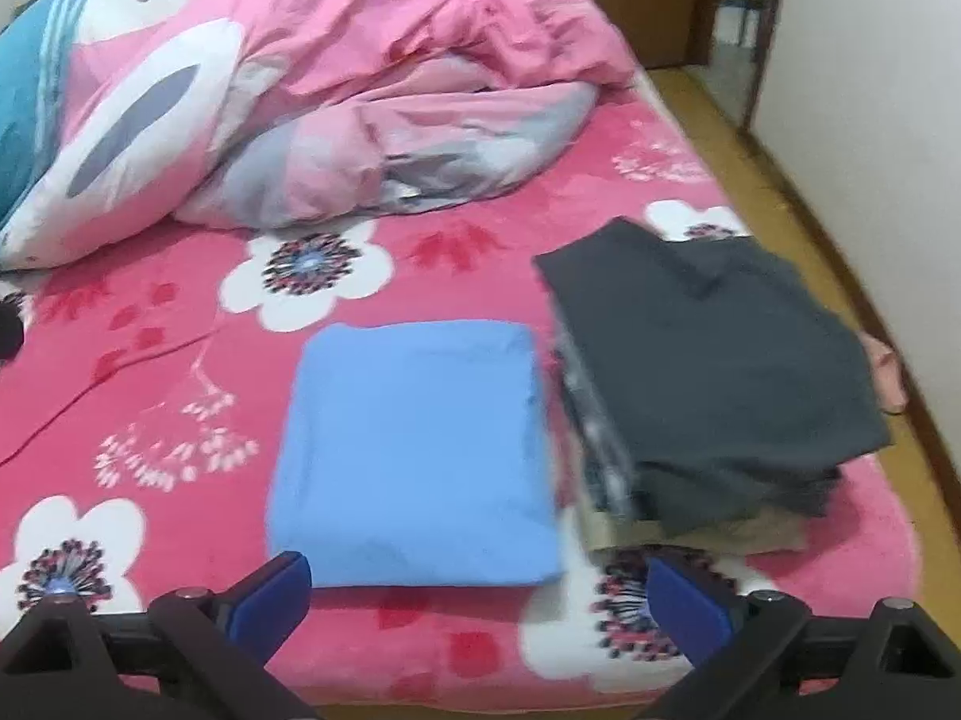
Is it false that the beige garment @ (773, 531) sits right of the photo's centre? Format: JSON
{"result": "no"}
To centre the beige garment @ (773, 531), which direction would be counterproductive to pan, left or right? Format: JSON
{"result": "left"}
